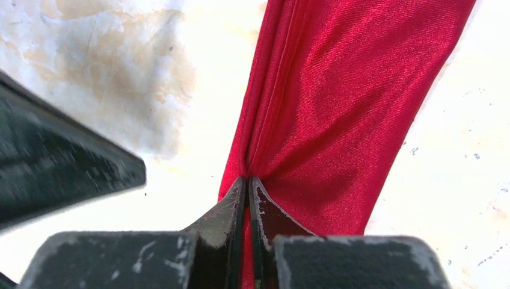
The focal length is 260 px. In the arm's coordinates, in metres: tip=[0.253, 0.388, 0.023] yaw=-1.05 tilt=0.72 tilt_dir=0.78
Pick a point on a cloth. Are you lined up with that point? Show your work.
Cloth: pixel (349, 58)
Going straight down, the gripper lands at: (250, 179)
Error right in the picture: about 0.051 m
Error up in the picture: about 0.067 m
Picture right, in the arm's axes = (cos(yaw), sin(yaw)) = (cos(-1.05), sin(-1.05)) = (0.498, -0.867)
Picture up, in the arm's axes = (-sin(yaw), cos(yaw)) = (0.867, 0.498)
Move = error right * picture right + error up * picture up = 0.051 * (0.498, -0.867) + 0.067 * (0.867, 0.498) = (0.083, -0.011) m
Goal = tip + move = (0.253, 0.388) + (0.083, -0.011) = (0.336, 0.377) m
Length of the move = sqrt(0.083^2 + (-0.011)^2) = 0.084 m
Lined up (within 0.02 m)? 0.084 >= 0.02, so no
